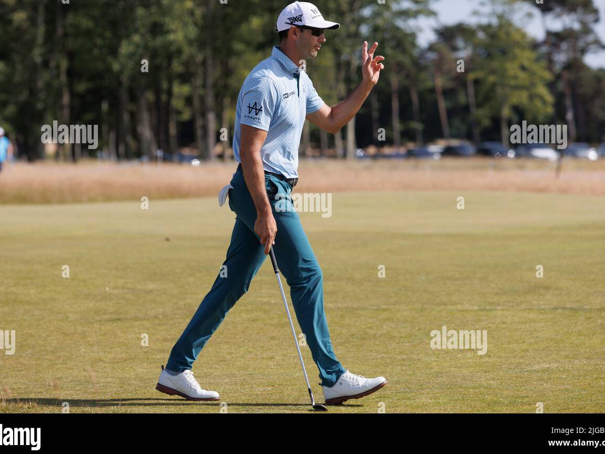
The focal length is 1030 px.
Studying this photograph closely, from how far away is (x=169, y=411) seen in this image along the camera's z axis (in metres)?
6.57

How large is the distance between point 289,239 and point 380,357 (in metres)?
2.41

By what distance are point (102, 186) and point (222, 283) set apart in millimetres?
29330

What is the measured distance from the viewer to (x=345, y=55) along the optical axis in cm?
7314

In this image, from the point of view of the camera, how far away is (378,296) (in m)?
12.4

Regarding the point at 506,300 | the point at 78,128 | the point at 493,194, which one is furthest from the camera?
the point at 78,128

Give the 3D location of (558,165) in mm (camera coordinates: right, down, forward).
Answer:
(11349, -2738, 45432)

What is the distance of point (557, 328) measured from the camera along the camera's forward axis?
10.0 m

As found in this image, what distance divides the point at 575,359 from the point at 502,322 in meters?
2.07

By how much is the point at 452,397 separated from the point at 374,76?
7.58ft

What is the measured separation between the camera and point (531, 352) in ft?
29.0

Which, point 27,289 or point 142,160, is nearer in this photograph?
point 27,289

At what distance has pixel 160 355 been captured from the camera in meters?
9.12

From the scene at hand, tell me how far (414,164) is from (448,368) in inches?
2209

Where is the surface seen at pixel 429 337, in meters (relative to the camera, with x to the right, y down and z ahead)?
(1.20, 1.04, 9.72)

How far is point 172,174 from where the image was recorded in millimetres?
39069

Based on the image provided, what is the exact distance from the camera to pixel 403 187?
3934 cm

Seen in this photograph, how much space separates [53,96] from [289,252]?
216ft

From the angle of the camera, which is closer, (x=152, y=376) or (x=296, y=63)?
(x=296, y=63)

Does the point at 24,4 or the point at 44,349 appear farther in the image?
the point at 24,4

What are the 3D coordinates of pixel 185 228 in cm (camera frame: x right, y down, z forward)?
(-250, 4, 2197)

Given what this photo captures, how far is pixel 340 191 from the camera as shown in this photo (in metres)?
38.1

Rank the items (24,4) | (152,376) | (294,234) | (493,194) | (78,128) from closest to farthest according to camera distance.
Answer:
1. (294,234)
2. (152,376)
3. (493,194)
4. (78,128)
5. (24,4)
